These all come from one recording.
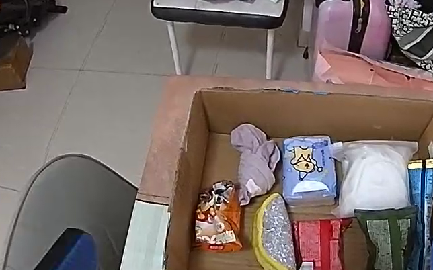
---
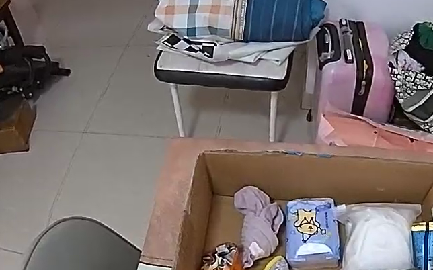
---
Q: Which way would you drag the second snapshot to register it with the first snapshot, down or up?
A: up
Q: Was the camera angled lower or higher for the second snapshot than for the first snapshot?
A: higher
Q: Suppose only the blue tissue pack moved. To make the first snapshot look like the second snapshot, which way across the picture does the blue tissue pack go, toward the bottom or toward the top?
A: toward the bottom
